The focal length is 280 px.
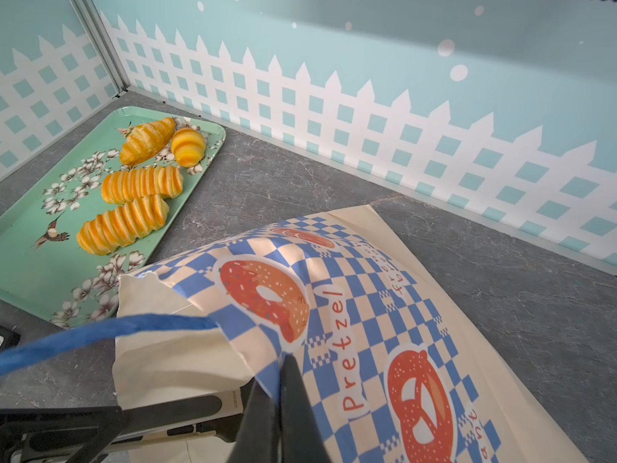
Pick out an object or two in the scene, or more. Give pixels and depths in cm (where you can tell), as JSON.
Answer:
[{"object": "blue cord handle", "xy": [61, 342]}, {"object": "paper bag", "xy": [362, 281]}, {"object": "green floral tray", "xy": [18, 274], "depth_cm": 41.0}]

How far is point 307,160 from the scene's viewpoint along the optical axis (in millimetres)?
576

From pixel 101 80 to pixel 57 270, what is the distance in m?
0.547

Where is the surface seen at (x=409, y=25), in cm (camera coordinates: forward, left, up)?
(38.1, -13.5, 26.2)

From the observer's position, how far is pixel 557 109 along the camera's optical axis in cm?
38.5

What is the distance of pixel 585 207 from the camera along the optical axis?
460 millimetres

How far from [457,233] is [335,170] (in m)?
0.238

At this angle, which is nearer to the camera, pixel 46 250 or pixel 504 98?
pixel 504 98

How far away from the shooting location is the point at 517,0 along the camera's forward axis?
0.327 m

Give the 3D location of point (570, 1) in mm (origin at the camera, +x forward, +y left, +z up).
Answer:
(313, -273, 227)

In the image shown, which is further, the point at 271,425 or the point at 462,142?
the point at 462,142

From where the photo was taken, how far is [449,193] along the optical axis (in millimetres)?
546

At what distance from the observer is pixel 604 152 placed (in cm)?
39.9

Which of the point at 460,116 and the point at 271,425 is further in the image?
the point at 460,116

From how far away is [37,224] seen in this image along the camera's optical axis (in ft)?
1.505

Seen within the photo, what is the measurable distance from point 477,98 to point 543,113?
7.8 centimetres

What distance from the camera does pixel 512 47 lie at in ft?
1.175
